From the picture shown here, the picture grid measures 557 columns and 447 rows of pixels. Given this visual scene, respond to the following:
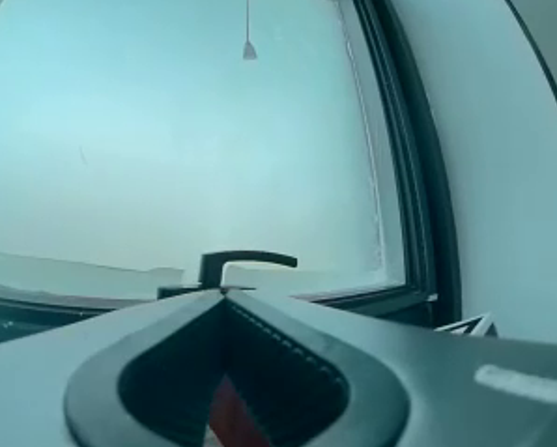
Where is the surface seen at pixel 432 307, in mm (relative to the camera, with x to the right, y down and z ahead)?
(289, 164, 530)

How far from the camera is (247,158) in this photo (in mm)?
412

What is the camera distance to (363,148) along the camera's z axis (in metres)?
0.595

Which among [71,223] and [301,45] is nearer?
[71,223]

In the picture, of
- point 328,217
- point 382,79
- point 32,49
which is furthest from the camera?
point 382,79

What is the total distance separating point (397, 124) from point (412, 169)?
0.328ft

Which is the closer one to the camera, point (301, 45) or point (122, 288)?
point (122, 288)

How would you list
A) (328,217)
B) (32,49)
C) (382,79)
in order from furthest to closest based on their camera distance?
(382,79) > (328,217) > (32,49)

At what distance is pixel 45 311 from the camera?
197mm

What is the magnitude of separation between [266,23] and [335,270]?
0.485m

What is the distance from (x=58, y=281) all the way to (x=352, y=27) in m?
0.813

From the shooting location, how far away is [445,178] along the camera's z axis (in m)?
0.556

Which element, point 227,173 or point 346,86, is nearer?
point 227,173

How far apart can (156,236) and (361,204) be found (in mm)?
396

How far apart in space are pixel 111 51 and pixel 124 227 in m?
0.246

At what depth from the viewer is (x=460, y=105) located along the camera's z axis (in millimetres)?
536

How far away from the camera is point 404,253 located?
1.793 feet

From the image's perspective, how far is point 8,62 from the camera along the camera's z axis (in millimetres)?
208

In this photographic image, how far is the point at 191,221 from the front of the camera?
34.9 centimetres

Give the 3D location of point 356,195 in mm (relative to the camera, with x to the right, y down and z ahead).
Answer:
(151, -51, 557)

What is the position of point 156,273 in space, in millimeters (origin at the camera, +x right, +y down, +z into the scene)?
(-140, 64, 315)

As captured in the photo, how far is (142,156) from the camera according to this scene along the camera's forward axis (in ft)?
1.036

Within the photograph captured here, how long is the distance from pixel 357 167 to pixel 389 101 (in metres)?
0.165
